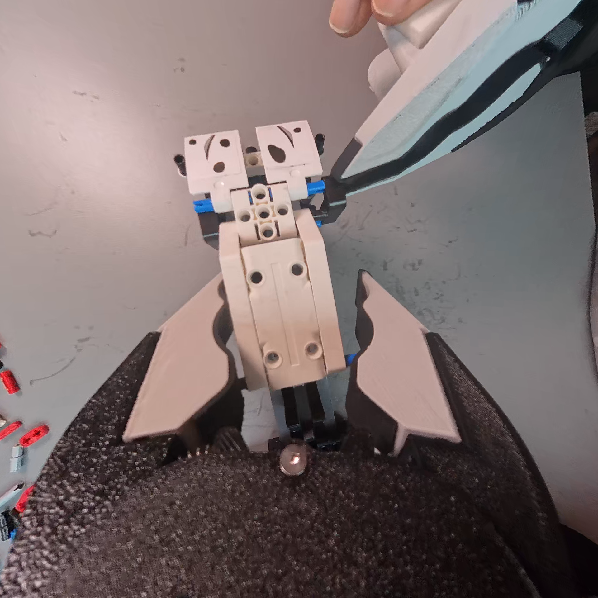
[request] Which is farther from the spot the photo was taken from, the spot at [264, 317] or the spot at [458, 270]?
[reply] the spot at [458, 270]
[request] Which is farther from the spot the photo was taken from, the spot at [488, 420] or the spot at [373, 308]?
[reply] the spot at [373, 308]
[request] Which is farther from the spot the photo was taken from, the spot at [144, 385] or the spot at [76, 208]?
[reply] the spot at [76, 208]
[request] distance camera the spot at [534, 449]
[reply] approximately 0.194 metres
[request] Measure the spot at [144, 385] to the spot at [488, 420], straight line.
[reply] approximately 0.092 metres
